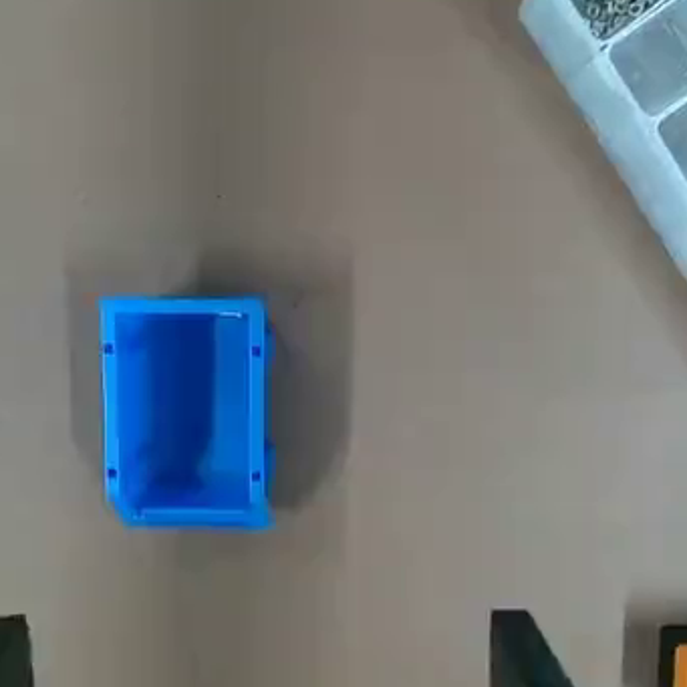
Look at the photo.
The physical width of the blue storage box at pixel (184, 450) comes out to 11 cm.
